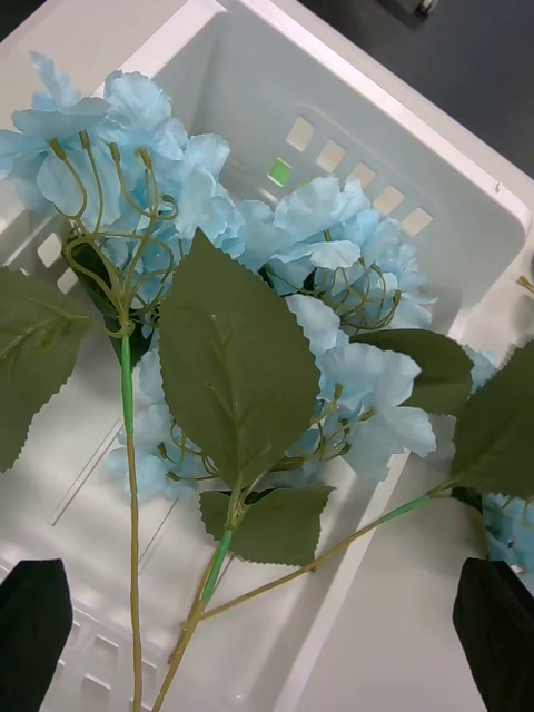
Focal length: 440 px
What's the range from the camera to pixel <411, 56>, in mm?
1512mm.

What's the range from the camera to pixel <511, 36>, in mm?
1652mm.

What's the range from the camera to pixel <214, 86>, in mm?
286mm.

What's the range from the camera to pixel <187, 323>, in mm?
195mm.

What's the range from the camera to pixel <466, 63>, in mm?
1567mm.

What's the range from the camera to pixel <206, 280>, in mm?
187mm.

